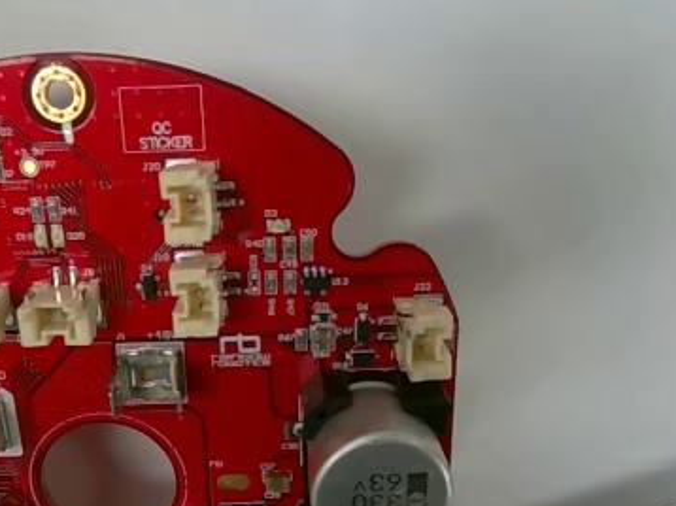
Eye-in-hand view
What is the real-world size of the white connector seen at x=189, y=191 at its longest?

1 centimetre.

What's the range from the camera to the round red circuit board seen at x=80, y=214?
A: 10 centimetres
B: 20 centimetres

A

